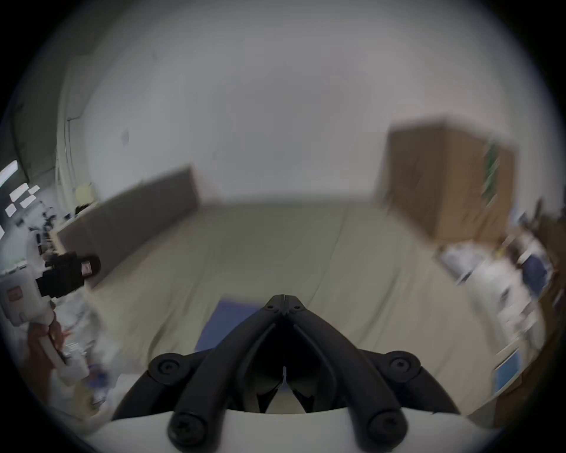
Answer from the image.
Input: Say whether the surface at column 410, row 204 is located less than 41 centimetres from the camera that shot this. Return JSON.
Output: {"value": false}
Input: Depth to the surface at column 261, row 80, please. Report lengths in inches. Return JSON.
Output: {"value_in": 32.5}
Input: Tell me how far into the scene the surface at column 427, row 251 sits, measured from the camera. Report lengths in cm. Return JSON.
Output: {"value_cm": 42.7}
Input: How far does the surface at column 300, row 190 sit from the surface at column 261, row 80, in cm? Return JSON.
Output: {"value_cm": 82.3}
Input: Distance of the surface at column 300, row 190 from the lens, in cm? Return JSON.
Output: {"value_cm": 113.5}
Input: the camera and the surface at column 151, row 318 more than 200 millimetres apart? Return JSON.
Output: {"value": true}
